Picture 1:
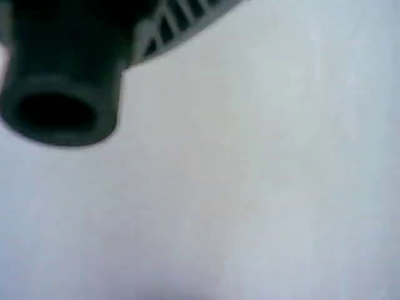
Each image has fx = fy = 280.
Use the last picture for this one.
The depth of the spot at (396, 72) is 18.9 centimeters.
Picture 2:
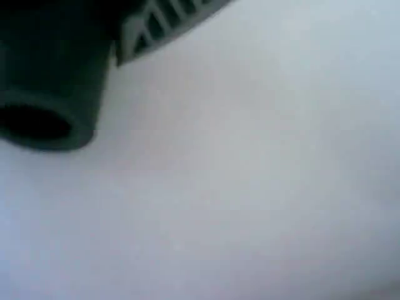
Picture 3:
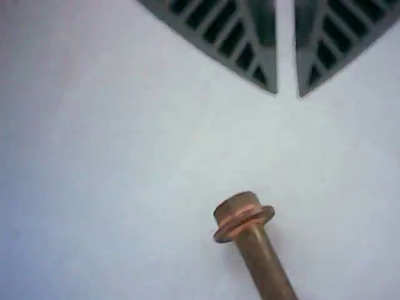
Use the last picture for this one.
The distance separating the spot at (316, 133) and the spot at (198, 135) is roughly 9.0 centimeters.
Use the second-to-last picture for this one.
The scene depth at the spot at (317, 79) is 12.6 centimeters.
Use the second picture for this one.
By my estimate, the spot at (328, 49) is 12.1 centimeters from the camera.
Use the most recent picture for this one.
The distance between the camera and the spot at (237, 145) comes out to 22.1 centimeters.
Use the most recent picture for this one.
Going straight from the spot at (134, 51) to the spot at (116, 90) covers 3.1 centimeters.
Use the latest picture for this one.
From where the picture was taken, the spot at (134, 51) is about 19.2 centimeters away.
